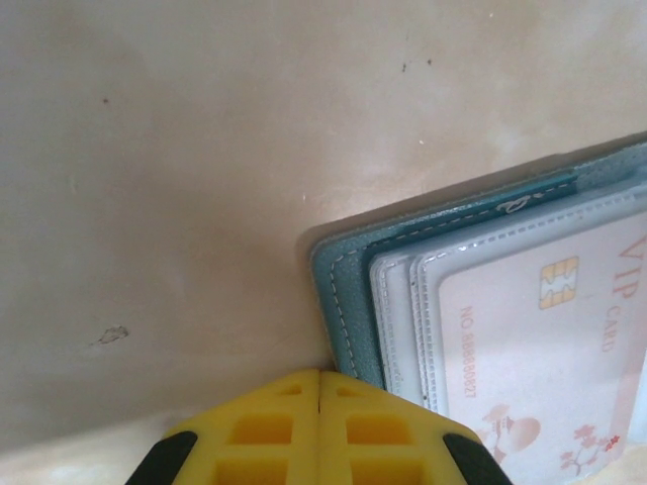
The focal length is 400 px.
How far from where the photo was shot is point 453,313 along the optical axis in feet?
0.271

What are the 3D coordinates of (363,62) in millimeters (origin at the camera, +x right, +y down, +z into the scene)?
(8, -31, 66)

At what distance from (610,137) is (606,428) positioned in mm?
82

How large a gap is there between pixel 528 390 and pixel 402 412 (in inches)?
1.78

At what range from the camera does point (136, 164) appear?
64 mm

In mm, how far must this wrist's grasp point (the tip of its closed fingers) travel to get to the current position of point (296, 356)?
12

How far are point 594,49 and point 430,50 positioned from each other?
0.035 meters

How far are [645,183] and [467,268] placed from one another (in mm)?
43

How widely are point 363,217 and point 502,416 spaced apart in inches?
2.54

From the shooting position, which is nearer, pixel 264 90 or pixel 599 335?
pixel 264 90

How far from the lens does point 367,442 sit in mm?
73

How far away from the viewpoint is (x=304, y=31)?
0.062 metres

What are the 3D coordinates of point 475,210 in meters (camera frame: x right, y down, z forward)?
(0.032, -0.007, 0.081)

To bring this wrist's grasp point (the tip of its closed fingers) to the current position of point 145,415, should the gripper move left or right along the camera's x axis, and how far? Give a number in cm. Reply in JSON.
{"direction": "left", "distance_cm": 3.8}

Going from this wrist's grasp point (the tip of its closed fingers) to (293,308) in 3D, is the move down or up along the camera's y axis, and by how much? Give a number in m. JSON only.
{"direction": "up", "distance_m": 0.021}

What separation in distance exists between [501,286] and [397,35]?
0.053 meters

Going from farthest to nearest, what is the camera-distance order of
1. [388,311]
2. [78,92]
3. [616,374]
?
1. [616,374]
2. [388,311]
3. [78,92]

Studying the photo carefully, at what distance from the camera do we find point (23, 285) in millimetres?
68

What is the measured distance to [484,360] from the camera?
8.9cm

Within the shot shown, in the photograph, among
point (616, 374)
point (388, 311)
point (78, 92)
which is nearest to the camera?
point (78, 92)

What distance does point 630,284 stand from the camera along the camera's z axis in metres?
0.089

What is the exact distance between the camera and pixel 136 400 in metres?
0.083

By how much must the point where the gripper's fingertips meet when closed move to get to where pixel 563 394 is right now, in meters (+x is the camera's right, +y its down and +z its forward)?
(0.062, 0.004, 0.007)

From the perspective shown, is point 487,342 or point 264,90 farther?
point 487,342

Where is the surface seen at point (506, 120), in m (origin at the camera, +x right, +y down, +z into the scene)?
(0.037, -0.024, 0.077)

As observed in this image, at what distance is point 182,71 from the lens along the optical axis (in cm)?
6.0

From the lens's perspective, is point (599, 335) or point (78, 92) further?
point (599, 335)
